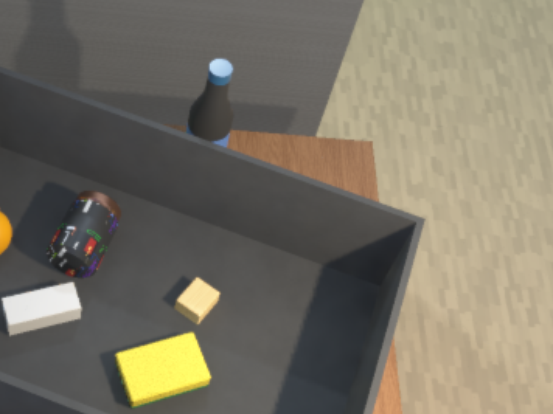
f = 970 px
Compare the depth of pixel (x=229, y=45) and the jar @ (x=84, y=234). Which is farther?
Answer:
pixel (x=229, y=45)
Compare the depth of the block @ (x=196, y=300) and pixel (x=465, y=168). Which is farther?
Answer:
pixel (x=465, y=168)
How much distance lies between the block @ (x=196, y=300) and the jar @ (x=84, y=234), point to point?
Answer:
0.17 m
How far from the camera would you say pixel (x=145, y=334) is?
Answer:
1.26 m
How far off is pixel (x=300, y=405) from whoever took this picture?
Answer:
1.25 m
